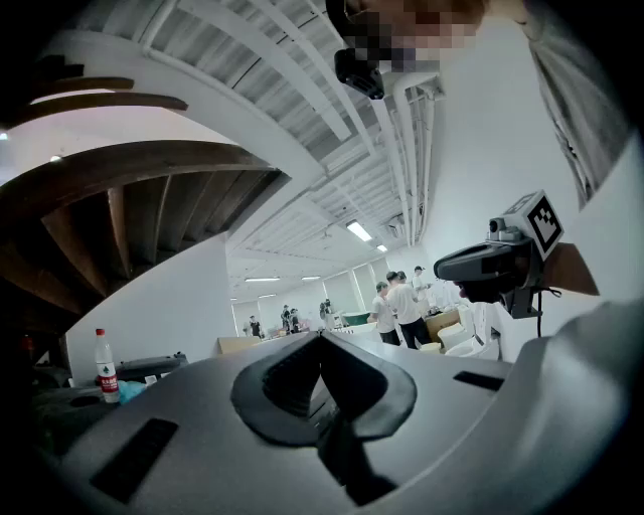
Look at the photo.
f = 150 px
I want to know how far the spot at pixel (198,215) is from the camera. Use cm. 113cm
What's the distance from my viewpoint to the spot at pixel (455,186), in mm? 1253mm
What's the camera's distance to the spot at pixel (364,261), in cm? 508cm
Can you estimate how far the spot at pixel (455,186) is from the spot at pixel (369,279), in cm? 408cm
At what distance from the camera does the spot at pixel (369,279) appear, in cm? 505cm
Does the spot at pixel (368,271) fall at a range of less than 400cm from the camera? Nope
